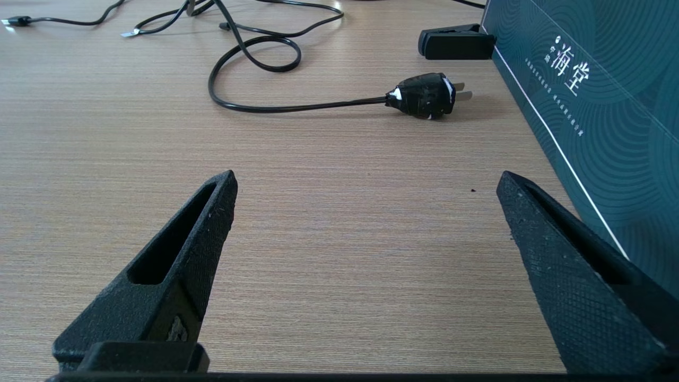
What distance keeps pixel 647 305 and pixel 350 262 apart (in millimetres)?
111

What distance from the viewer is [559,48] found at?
195 mm

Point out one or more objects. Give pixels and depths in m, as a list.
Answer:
- black plug (425, 95): 0.220 m
- dark teal box (599, 105): 0.161 m

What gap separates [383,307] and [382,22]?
0.32 m

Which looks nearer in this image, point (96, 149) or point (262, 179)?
point (262, 179)

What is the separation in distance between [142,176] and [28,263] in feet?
0.23

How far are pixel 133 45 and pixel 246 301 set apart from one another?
32.5 centimetres

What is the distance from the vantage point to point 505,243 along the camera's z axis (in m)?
0.16

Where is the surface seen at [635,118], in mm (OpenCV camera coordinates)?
(122, -30, 139)

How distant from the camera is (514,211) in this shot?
11.1 cm

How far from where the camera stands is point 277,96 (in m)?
0.27

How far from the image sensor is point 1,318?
5.89 inches

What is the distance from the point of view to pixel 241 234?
176 millimetres

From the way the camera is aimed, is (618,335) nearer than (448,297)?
Yes

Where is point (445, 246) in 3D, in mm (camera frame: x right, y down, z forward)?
(51, 27, 164)

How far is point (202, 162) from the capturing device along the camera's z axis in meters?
0.22

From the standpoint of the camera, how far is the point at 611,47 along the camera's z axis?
155 millimetres

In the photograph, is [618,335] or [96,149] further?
[96,149]
